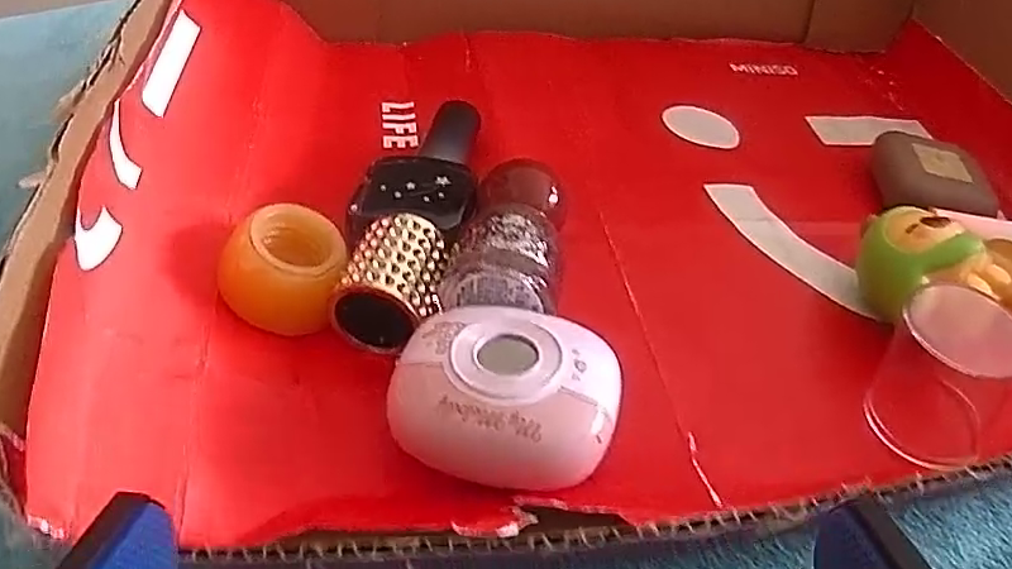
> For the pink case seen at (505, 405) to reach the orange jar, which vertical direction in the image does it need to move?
up
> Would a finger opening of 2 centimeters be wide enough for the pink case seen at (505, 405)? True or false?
false
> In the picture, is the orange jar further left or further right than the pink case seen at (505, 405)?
left
